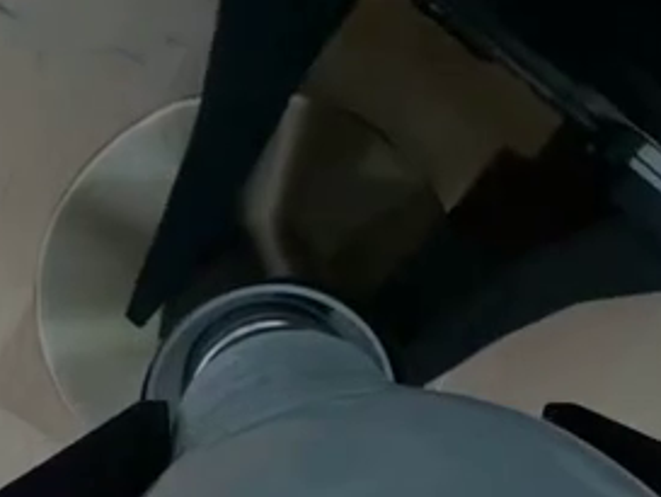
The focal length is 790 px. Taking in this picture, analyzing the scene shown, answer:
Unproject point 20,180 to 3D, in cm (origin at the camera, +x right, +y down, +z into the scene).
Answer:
(-7.6, -1.7, 18.8)

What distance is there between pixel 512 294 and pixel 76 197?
105mm

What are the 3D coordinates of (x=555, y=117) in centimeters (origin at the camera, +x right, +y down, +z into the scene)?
(5.4, -3.2, 19.7)

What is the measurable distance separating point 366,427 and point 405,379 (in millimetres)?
95

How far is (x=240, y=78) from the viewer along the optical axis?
0.136 m

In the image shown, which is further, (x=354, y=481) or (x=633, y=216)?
(x=633, y=216)

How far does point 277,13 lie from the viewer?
13.0 cm

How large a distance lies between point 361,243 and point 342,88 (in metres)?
0.038

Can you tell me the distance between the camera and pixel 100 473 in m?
0.079

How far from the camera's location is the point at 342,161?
0.638 feet

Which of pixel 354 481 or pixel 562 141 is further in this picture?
pixel 562 141

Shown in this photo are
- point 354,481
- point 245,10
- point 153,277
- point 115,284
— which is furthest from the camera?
point 115,284

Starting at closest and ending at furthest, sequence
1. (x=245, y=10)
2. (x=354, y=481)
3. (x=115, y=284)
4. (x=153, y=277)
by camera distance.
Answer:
1. (x=354, y=481)
2. (x=245, y=10)
3. (x=153, y=277)
4. (x=115, y=284)

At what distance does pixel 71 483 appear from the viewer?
76mm

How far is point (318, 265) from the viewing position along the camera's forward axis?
19.6 cm

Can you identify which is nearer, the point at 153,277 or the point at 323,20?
the point at 323,20

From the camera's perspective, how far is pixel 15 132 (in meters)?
0.186

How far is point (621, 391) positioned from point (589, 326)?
0.067ft

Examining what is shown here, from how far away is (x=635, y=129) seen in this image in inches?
5.76

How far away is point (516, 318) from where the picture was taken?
0.157 m

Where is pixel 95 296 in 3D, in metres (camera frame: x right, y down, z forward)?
(-0.059, 0.012, 0.194)

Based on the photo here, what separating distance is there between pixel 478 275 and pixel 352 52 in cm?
6.7

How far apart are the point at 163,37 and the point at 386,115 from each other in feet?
0.185
